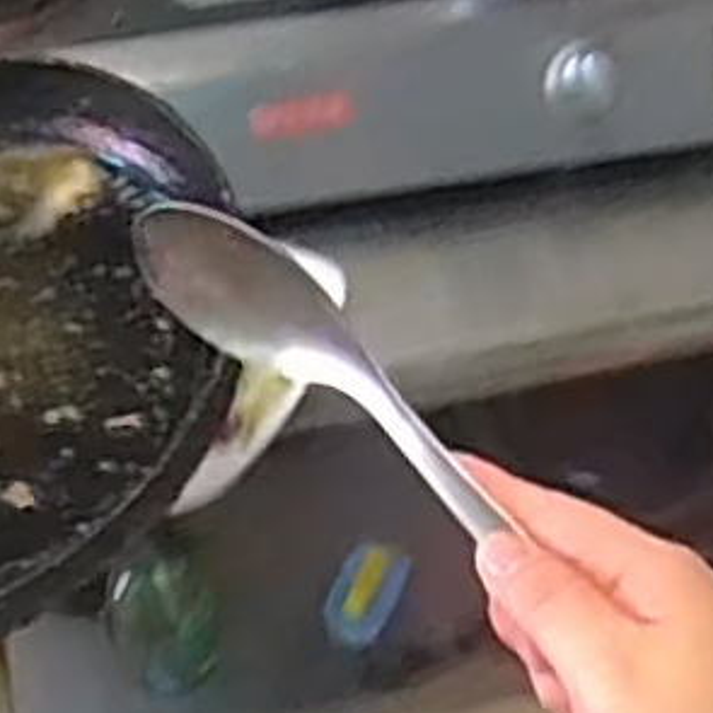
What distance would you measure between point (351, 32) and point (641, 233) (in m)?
0.27

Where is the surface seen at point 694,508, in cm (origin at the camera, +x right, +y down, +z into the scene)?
(34.6, 15.8, 149.5)

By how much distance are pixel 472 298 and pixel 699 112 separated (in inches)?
8.99

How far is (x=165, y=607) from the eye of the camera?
136.0 cm

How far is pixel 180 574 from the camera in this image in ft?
4.52

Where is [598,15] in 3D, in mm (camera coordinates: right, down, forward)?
(171, -243, 1057)

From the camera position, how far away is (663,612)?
40.5cm

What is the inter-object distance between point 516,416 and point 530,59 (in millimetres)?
545

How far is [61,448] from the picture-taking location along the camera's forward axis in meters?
0.63

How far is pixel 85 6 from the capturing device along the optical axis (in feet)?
3.40

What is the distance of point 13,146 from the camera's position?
0.73 meters

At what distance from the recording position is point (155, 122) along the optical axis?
68.2cm

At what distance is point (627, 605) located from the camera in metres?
0.41

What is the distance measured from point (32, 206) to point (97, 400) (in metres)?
0.13

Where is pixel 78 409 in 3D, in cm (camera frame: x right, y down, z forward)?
(-12.7, 2.4, 64.5)

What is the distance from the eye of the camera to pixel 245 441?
0.90 metres
